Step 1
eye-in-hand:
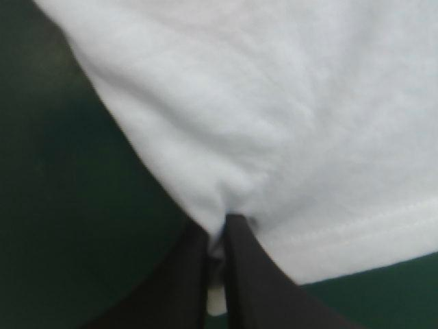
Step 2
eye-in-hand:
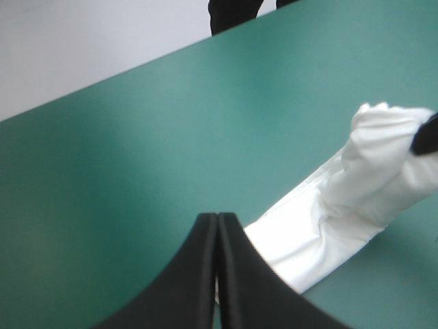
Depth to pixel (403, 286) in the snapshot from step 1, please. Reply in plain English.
It's about 0.128 m away.
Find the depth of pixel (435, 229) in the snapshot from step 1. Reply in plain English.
That's 0.114 m.
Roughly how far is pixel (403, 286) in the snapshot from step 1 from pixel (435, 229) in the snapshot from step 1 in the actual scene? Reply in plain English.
Close to 0.029 m.
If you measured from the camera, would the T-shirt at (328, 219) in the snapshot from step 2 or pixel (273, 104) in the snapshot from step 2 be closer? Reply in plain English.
The T-shirt at (328, 219) in the snapshot from step 2 is in front.
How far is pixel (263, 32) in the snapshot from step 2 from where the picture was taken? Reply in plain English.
The depth is 0.688 m.
